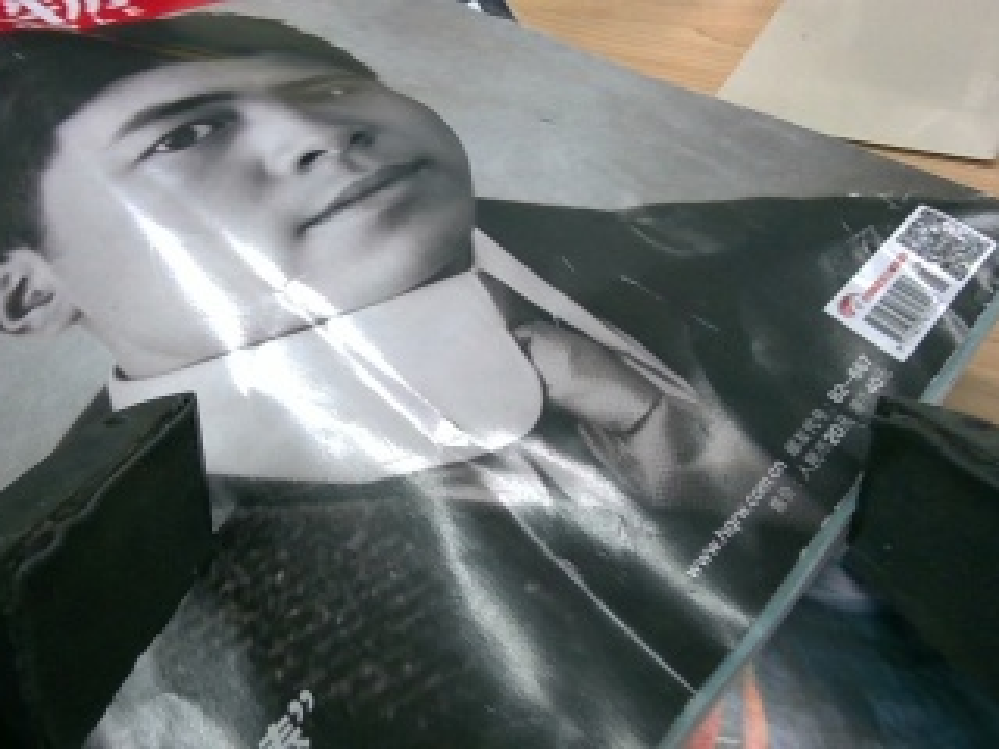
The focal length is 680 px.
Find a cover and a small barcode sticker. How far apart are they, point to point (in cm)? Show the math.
Cover: at (432, 388), depth ≈ 10.6 cm
Small barcode sticker: at (913, 282), depth ≈ 11.0 cm
Gap in the image plane ≈ 8.0 cm
Depth gap = 11.0 - 10.6 = 0.4 cm
Straight-line distance = √(gap in the image plane² + depth gap²) = √(8.0² + 0.4²) = 8.0 cm
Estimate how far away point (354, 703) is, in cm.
8.3
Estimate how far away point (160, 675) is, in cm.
8.6
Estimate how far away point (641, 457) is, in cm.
9.9
